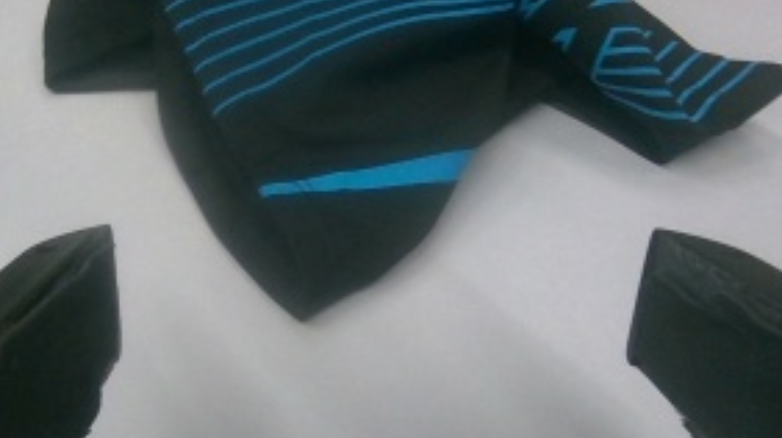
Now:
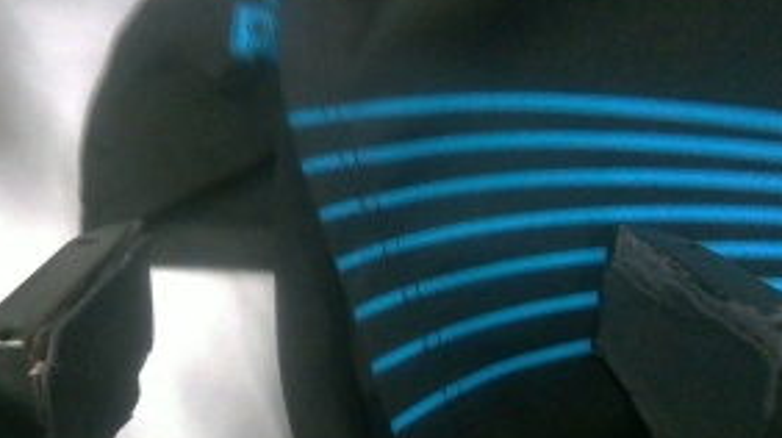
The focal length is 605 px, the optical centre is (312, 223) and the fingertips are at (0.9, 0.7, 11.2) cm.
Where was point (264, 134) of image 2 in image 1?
[147, 21]
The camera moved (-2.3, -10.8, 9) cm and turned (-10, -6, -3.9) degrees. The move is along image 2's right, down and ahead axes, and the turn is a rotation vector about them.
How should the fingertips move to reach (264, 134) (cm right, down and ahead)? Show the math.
Match in image 1: (147, 21)
Lens distortion: small
Without the rotation = (147, 21) rotated by (10, 6, 3.9) degrees = (222, -108)
Shift in y = -108 − 134 = -242 px
Pixels from centre = -108 − 223 = -331 px
Depth = (focal length × move down − pixels from centre × move ahead) / shift = (605 × (-10.8) − (-331) × 9) / (-242) = (-6534 − (-2979)) / (-242) = -3555 / (-242) = 14.7 cm
Right of the camera = (x − centre x) × depth / focal length = (264 − 312) × 14.7 / 605 = -1.2 cm
Down from the camera = (y − centre y) × depth / focal length = (134 − 223) × 14.7 / 605 = -2.2 cm
From the fingertips = (right, down, depth) − fingertips = (-1.2, -2.2, 14.7) − (0.9, 0.7, 11.2) = (-2.1, -2.9, 3.5) cm
Would closing now pinch that exact spot? no
